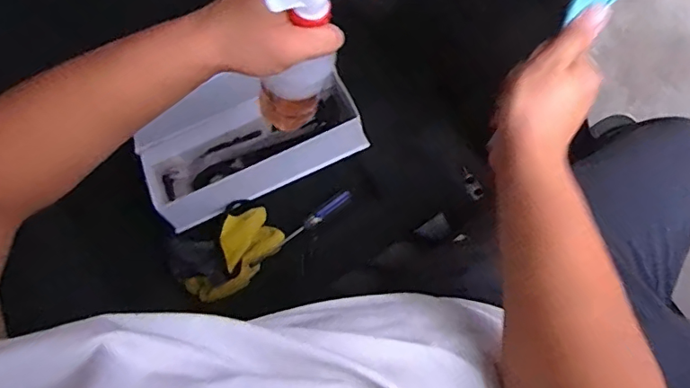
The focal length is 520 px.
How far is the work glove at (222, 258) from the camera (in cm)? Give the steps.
Opposite edges: (175, 277), (284, 233)
Real size ~ 16.4 cm
Apparent size = sqrt((284 - 175)**2 + (277 - 233)**2) = 118 px
Depth = focal length * real size / apparent size = 520 * 16.4 / 118 = 72.3 cm
